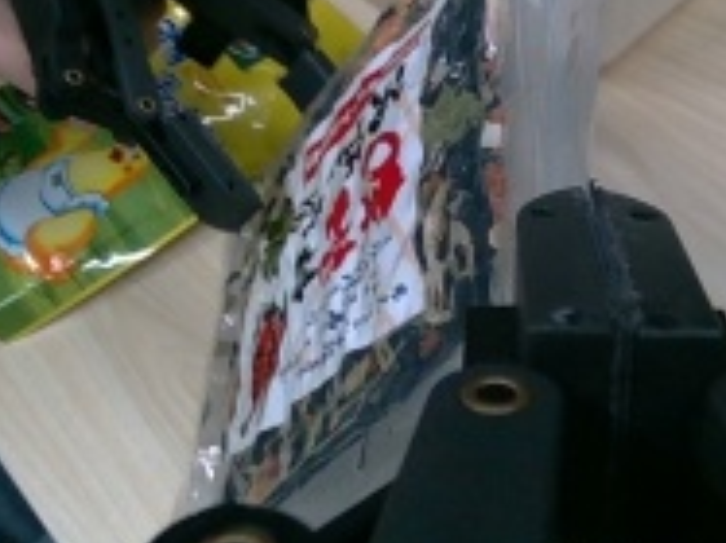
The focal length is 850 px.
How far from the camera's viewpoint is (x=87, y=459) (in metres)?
0.345

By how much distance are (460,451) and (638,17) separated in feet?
1.096

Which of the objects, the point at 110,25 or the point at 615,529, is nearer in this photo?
the point at 615,529

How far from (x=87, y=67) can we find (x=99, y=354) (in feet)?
0.442

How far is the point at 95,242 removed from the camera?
0.373 meters

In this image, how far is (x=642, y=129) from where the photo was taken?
34.9 cm

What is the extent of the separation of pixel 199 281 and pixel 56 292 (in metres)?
0.058

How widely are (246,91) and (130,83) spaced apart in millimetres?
122

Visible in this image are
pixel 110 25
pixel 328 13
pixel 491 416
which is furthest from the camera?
pixel 328 13

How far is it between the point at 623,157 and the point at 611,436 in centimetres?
29.0

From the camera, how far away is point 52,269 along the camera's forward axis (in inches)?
14.66

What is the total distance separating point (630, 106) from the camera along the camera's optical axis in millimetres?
357

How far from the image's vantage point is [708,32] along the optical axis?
366 mm

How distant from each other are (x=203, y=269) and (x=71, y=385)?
2.64 inches

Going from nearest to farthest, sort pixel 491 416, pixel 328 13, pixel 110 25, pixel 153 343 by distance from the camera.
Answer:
pixel 491 416, pixel 110 25, pixel 153 343, pixel 328 13

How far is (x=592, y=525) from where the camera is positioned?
0.080 meters

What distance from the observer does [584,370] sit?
0.076 metres

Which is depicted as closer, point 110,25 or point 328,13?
point 110,25

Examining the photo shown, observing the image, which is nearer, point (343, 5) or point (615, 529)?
point (615, 529)

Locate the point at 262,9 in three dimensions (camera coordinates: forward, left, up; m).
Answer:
(0.315, 0.037, 0.097)

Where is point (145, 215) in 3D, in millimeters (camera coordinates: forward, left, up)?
(374, 90, 25)

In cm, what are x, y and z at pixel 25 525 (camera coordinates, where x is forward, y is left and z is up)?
(48.9, 17.3, -13.2)

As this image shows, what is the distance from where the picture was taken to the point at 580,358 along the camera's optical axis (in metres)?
0.076
